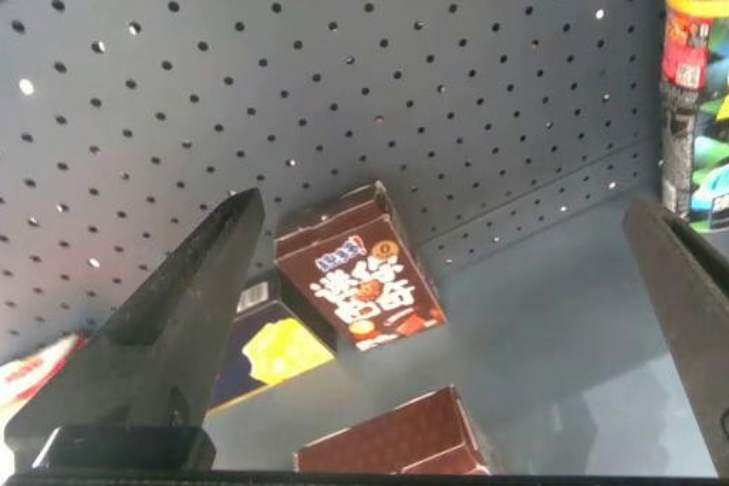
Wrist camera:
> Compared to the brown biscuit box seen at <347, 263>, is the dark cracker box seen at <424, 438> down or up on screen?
Down.
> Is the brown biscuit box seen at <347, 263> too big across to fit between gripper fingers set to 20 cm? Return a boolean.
False
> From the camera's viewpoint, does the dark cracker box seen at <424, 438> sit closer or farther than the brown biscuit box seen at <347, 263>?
Closer.
